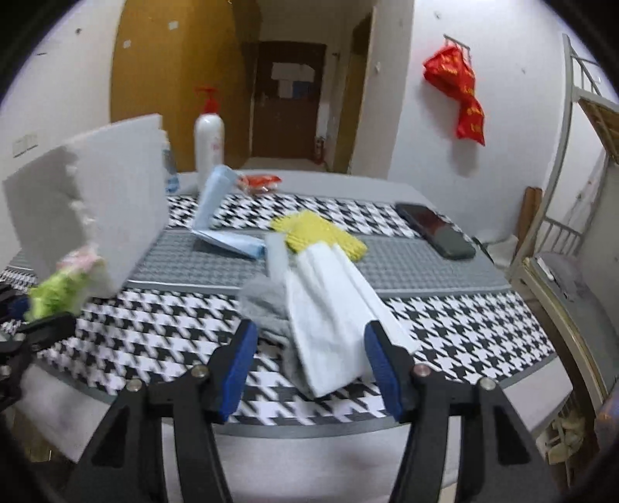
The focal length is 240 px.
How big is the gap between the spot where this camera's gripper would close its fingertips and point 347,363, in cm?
3.0

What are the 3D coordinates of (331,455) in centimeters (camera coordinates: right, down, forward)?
(1.3, 11.7, 11.0)

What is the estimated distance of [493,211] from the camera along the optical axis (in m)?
1.432

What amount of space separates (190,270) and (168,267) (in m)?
0.028

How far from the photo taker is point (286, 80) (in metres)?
2.821

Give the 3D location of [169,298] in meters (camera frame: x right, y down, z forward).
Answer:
(-0.133, 0.034, 0.195)

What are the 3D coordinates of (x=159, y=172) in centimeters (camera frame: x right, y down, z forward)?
(-19.6, -11.8, 24.7)

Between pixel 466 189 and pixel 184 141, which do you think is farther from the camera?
pixel 466 189

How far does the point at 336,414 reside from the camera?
0.133m

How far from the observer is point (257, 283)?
0.177 meters

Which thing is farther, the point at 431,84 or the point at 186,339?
the point at 431,84

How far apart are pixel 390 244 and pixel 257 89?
149.93 inches

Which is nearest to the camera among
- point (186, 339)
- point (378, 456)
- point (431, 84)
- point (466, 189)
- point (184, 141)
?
point (378, 456)

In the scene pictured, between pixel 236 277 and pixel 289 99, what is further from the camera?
pixel 289 99

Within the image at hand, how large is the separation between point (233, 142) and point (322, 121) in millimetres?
1609

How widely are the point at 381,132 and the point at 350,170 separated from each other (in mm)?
743

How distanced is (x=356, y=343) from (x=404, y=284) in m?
0.139

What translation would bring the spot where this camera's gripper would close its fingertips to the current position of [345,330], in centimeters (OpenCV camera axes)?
(2.0, 0.4, 1.0)

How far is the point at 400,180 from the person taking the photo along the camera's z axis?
1.297m

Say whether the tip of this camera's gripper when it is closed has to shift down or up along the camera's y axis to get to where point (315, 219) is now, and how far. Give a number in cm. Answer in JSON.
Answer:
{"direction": "up", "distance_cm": 9.4}

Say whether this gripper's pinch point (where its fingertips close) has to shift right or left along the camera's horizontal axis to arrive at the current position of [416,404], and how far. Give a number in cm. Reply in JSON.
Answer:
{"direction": "right", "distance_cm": 3.4}

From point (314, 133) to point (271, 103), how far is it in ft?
2.799

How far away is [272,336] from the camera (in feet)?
0.537

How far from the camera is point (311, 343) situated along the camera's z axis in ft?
0.469

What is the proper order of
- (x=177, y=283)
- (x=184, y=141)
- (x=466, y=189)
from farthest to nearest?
(x=466, y=189) > (x=184, y=141) > (x=177, y=283)

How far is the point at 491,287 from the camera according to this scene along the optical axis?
25.5cm

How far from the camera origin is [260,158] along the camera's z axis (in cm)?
352.6
